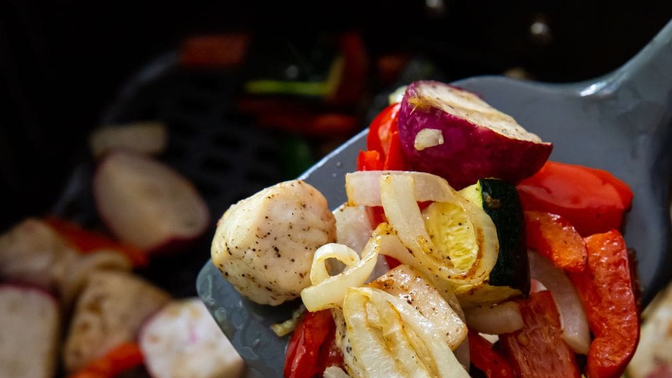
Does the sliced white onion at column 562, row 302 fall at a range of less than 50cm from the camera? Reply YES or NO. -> YES.
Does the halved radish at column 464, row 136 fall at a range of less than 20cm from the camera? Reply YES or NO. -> NO.
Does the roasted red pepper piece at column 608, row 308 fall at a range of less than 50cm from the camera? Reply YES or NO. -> YES.
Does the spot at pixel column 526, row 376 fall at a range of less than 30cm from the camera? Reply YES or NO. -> NO.
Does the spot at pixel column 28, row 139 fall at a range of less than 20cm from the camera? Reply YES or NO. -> NO.
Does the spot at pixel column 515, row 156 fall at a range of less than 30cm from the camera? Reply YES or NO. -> NO.
